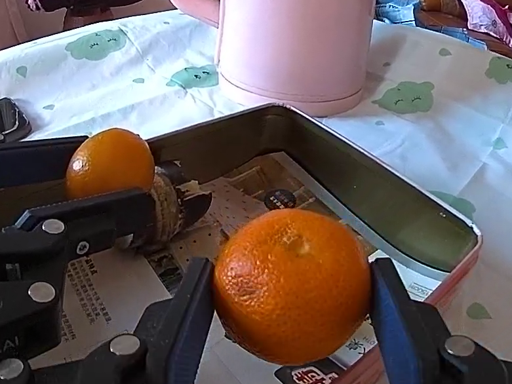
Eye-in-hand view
Looking through the camera, the orange located at 292,275 is about 10cm away.
